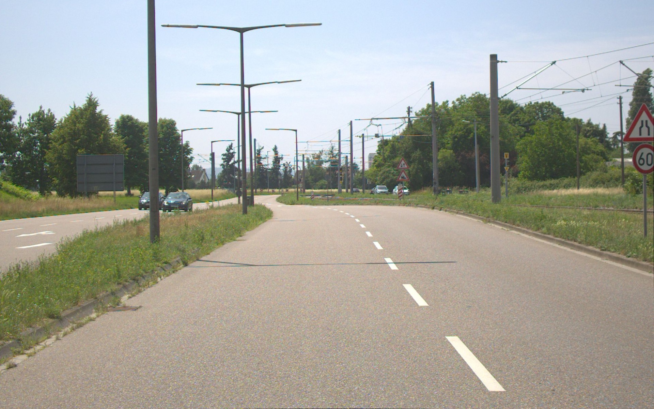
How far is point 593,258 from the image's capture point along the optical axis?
849 inches

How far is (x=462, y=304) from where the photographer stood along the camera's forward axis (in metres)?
14.3

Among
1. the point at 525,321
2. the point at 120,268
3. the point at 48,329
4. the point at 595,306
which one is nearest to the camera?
the point at 48,329

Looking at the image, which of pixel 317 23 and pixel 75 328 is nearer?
pixel 75 328

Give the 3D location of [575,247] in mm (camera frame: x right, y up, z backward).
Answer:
(5303, -985, -24651)

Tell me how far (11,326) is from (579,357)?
5192 mm

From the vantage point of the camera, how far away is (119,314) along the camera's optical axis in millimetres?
13554

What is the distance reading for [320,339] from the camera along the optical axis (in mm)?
11188

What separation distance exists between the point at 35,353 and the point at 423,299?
5.88 metres

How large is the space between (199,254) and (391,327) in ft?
35.6

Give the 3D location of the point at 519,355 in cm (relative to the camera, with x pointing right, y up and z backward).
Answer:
(169, -134, -1013)

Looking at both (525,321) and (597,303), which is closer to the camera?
(525,321)

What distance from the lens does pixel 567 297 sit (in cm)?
1503

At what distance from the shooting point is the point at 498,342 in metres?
10.9

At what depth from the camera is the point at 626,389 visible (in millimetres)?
8512

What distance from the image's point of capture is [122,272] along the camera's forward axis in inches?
675

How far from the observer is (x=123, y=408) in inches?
310

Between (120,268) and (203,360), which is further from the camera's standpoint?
(120,268)

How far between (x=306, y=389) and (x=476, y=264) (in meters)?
12.4

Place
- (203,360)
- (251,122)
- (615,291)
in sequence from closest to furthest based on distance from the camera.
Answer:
(203,360)
(615,291)
(251,122)

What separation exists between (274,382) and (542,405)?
2.07 metres

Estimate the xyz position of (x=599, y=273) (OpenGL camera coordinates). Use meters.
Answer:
(4.35, -1.15, -18.49)

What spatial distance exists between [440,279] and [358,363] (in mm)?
8092
